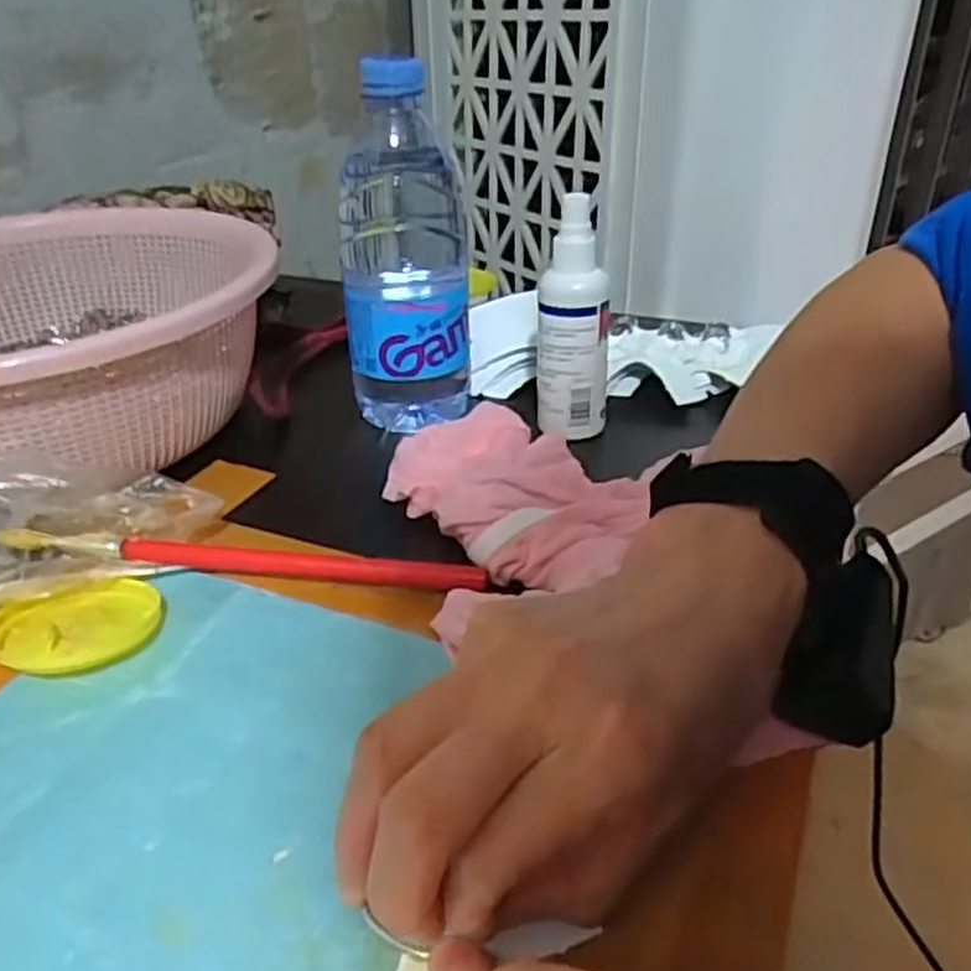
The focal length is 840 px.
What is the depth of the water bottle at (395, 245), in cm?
46.6
